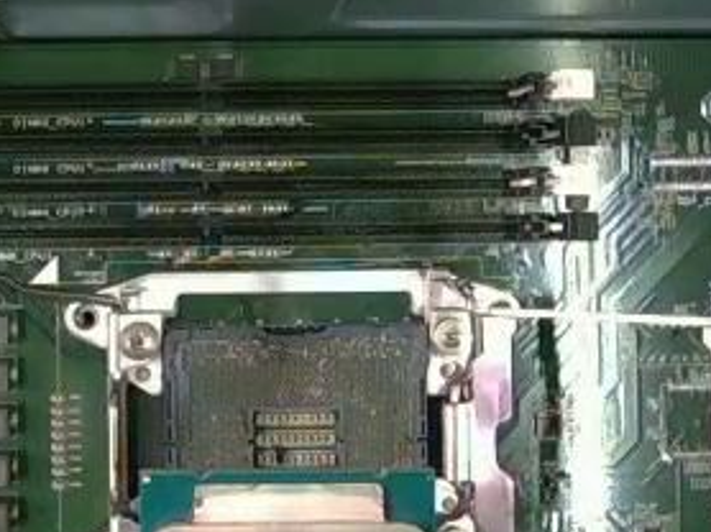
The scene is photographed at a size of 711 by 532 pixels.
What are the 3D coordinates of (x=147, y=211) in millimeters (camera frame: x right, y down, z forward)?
(-48, -13, 228)

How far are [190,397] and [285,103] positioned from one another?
0.070 meters

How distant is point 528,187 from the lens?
235 mm

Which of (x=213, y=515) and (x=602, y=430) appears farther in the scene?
(x=602, y=430)

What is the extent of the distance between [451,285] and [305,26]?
0.067m

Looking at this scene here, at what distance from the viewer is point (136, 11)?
206mm

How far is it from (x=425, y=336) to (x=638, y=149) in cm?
6.7

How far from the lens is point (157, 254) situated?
0.229m

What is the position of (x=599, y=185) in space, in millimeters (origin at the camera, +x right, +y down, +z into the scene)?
(56, -19, 243)

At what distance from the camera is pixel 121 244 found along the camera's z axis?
227 mm

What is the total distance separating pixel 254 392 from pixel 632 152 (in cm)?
10.4

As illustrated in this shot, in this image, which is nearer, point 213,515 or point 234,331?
point 213,515

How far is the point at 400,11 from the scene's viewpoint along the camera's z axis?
219 millimetres

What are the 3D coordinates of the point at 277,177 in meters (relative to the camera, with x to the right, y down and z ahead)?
(-0.018, -0.020, 0.230)

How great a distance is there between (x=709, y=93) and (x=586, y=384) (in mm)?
74

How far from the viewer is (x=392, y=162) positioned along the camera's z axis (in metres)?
0.234

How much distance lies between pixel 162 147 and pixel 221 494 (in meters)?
0.097

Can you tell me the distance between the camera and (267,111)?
230 mm

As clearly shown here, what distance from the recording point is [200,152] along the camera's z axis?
0.228 metres

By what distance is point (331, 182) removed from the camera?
232mm
